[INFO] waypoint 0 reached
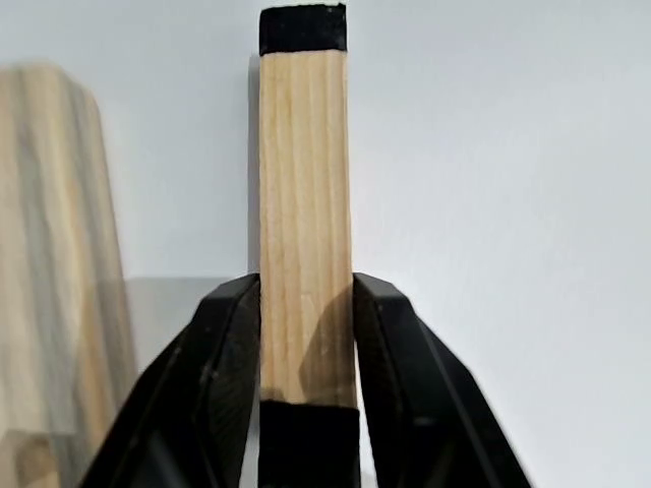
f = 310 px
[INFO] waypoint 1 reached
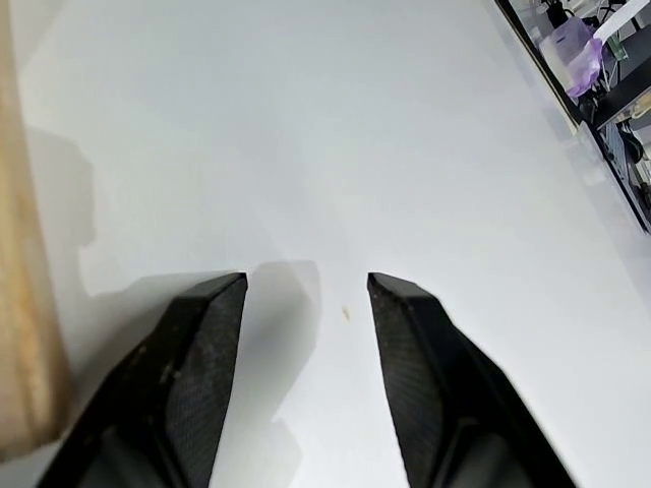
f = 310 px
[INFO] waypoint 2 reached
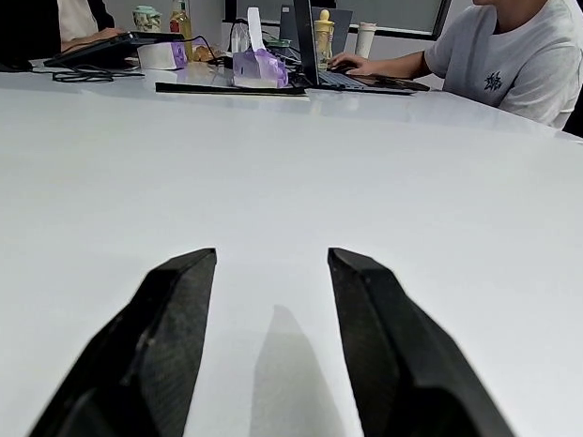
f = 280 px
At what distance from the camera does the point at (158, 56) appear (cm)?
73.0 centimeters.

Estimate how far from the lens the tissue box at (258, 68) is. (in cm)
56.3 centimeters.

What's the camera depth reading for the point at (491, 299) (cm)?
14.5 centimeters.

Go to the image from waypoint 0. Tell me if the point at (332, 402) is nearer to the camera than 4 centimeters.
No.

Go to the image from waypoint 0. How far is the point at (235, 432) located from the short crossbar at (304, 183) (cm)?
7.0 centimeters.

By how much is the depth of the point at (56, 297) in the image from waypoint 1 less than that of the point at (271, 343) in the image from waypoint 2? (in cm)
3.5 centimeters.

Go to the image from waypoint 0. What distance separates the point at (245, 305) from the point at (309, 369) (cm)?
2.8 centimeters.

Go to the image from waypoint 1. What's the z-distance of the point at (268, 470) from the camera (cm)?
9.0 centimeters.

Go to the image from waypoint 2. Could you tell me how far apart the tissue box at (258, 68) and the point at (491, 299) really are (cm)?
55.5 centimeters.

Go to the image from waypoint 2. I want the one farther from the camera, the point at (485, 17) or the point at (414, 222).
The point at (485, 17).

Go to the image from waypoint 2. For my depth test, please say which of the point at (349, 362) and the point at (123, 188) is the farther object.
The point at (123, 188).

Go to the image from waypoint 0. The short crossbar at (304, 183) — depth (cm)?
9.6 centimeters.

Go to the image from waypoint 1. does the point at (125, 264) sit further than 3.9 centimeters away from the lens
Yes.

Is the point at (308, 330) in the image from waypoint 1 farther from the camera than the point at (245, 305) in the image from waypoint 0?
Yes.

